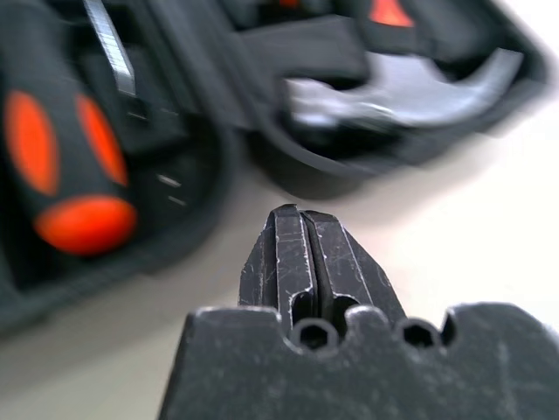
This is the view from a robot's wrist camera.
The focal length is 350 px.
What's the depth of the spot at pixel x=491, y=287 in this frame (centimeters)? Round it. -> 14cm
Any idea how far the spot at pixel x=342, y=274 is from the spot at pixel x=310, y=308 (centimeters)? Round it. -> 1cm
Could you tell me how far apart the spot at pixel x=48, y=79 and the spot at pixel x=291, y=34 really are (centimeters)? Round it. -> 9cm
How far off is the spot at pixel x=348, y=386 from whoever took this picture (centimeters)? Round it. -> 4cm
